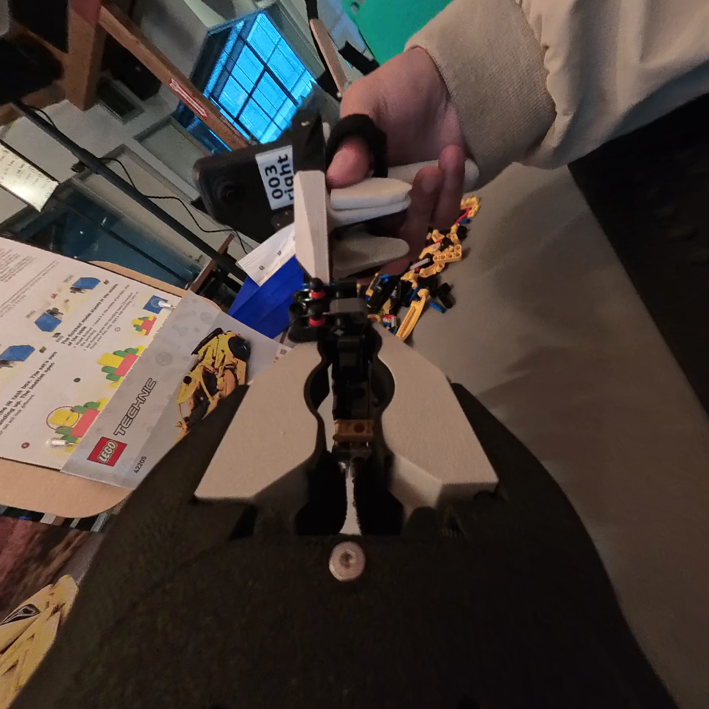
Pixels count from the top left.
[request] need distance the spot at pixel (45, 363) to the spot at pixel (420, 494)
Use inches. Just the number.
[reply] 20.5
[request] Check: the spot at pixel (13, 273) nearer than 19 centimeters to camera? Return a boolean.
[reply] false
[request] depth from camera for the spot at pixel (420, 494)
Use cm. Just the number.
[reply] 6.7
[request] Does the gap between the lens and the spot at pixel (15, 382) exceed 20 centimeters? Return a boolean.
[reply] true
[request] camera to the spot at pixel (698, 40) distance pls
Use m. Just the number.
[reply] 0.149
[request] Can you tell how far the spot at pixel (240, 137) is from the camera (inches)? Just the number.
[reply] 148.5
